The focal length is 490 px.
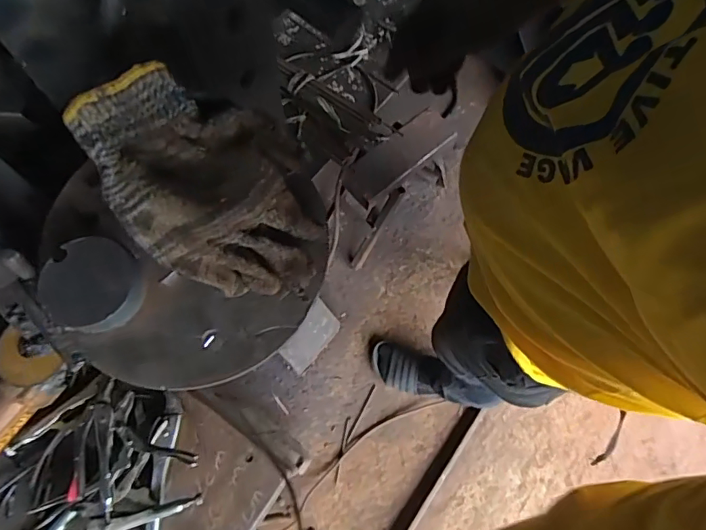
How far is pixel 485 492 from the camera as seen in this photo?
1.19 metres

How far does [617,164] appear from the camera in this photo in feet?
0.71

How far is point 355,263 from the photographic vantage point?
130.1 cm

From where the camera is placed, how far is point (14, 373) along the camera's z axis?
2.057 ft

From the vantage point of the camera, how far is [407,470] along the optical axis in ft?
3.86

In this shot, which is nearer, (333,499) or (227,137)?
(227,137)

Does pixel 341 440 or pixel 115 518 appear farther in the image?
pixel 341 440

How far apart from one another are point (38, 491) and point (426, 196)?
1104mm

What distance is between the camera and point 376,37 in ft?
3.54

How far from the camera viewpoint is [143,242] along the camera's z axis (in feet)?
1.13

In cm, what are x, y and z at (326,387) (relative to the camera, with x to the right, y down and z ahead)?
(-6.7, 30.6, 122.1)

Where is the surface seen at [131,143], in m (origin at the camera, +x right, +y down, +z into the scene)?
(-0.162, -0.089, 0.353)

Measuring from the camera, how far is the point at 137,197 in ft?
1.11

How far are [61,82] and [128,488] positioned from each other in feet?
1.64

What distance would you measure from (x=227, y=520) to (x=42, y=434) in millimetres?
283

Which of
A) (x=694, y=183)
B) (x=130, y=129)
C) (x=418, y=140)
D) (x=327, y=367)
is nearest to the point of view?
(x=694, y=183)

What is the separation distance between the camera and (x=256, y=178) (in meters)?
0.36

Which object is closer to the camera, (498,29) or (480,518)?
(498,29)

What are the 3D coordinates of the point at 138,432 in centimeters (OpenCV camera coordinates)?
(-29.2, 22.7, 66.1)

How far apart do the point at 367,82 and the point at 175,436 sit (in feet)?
2.53

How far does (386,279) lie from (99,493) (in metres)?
0.85

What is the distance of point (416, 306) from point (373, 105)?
550mm

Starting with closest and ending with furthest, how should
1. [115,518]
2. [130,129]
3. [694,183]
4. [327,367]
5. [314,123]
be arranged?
[694,183] < [130,129] < [115,518] < [314,123] < [327,367]
